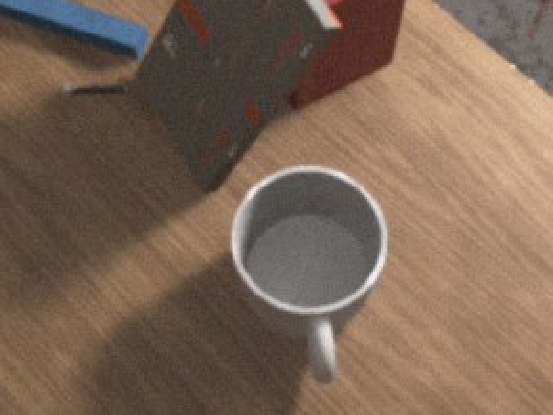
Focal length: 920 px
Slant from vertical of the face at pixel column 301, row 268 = 90°
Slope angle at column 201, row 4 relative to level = 57°
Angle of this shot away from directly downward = 22°
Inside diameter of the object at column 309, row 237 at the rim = 7 cm
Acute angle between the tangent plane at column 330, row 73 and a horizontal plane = 90°
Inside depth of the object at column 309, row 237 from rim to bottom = 5 cm
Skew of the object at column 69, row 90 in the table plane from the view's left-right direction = 1°
